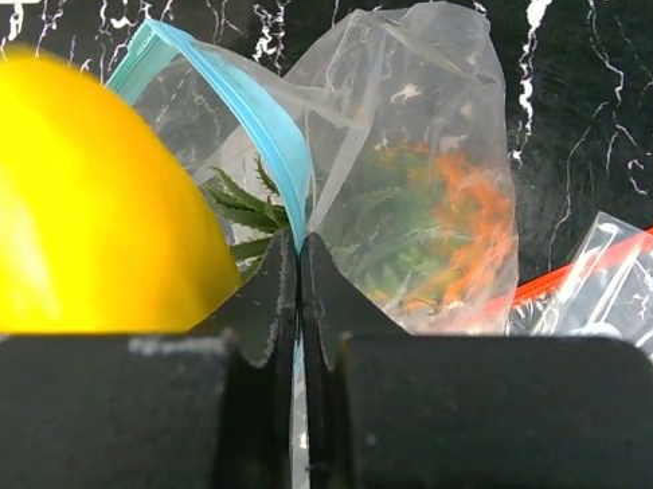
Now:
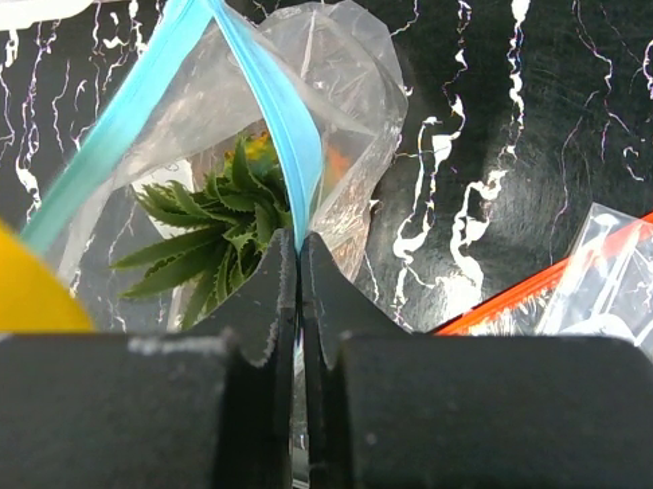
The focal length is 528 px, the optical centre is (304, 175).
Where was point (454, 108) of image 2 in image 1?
[463, 110]
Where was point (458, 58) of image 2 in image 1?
[470, 61]
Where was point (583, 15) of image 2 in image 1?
[598, 25]
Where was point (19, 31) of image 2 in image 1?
[25, 5]
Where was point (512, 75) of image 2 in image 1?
[523, 81]
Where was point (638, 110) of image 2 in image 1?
[646, 124]
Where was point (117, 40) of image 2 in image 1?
[125, 21]
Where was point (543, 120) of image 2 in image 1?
[551, 127]
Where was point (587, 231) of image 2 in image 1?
[591, 239]
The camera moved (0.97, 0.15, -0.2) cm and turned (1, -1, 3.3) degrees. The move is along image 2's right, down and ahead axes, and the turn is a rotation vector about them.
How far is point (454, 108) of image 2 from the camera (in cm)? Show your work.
Same point in image 1: (463, 110)
Lens distortion: small
Corrected for the turn = (463, 110) rotated by (-1, 1, -3.3) degrees = (469, 110)
Parallax in x = 469 - 454 = 15 px
Pixels from centre = 469 - 304 = 165 px
Depth = (focal length * move right - pixels from centre * move ahead) / parallax = (528 * 0.97 - 165 * (-0.2)) / 15 = (512.16 - (-33)) / 15 = 545.16 / 15 = 36.3 cm
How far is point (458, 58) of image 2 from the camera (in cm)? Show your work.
Same point in image 1: (470, 61)
Lens distortion: small
Corrected for the turn = (470, 61) rotated by (-1, 1, -3.3) degrees = (473, 60)
Parallax in x = 473 - 458 = 15 px
Pixels from centre = 473 - 304 = 169 px
Depth = (focal length * move right - pixels from centre * move ahead) / parallax = (528 * 0.97 - 169 * (-0.2)) / 15 = (512.16 - (-33.8)) / 15 = 545.96 / 15 = 36.4 cm
